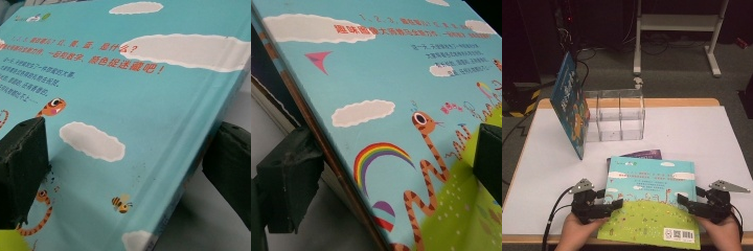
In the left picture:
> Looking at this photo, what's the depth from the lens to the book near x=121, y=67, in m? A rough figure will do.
I'd say 0.11 metres.
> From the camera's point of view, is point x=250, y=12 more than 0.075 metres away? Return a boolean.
True
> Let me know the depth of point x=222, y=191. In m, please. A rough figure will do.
About 0.09 metres.
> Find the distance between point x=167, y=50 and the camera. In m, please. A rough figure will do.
0.10 metres from the camera.
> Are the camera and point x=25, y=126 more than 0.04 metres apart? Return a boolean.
True
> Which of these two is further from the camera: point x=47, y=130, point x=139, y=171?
I'd go with point x=47, y=130.
